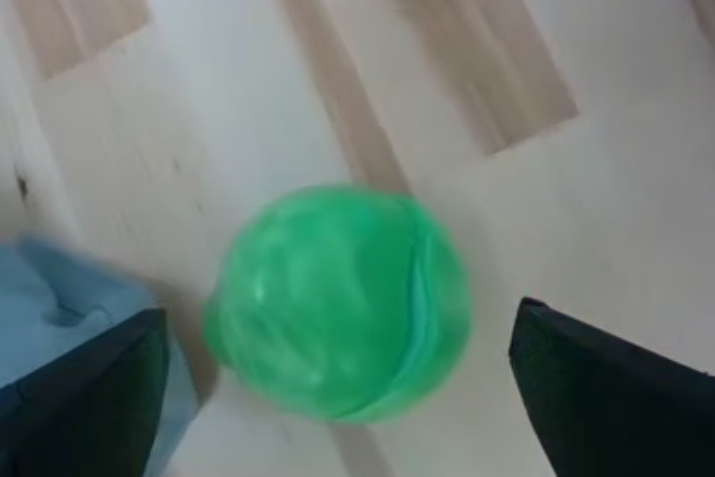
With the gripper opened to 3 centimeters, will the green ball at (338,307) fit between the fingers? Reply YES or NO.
NO
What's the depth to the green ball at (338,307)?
I'd say 10.7 centimeters.
